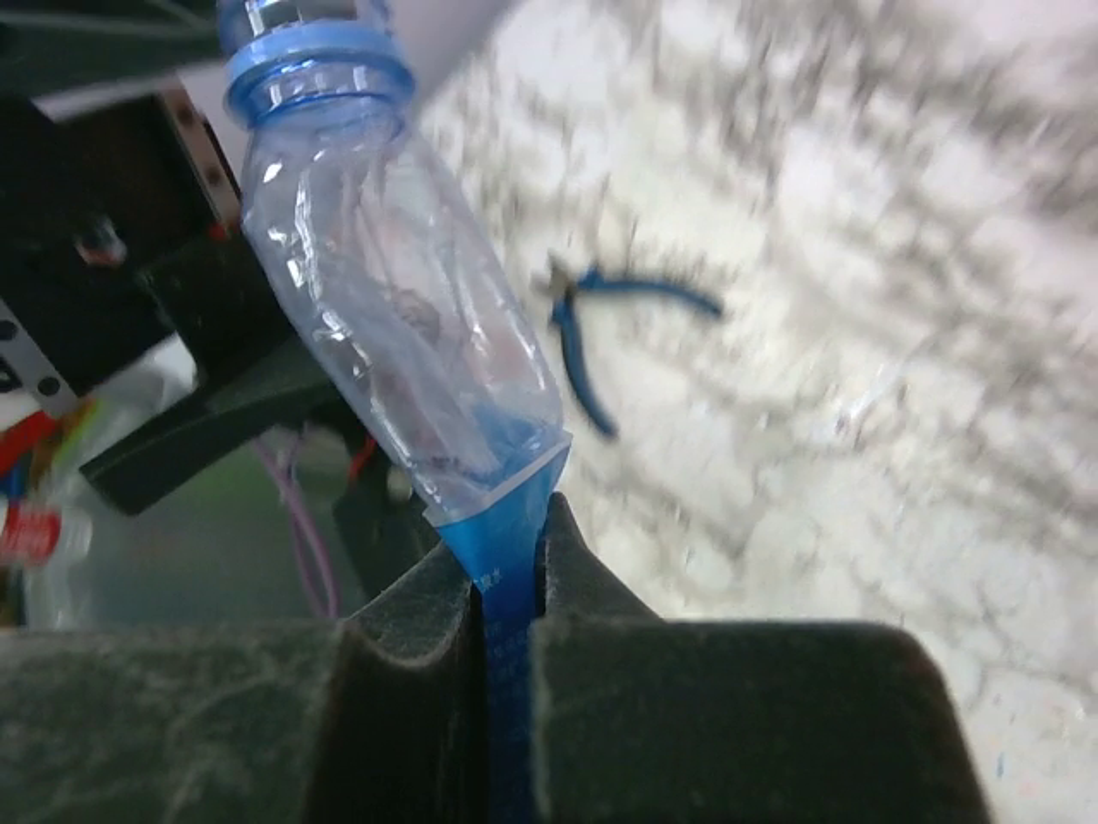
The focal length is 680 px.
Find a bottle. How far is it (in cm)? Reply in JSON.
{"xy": [392, 328], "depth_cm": 10.1}
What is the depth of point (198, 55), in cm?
16.1
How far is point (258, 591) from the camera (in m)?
0.601
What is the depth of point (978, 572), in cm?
33.5
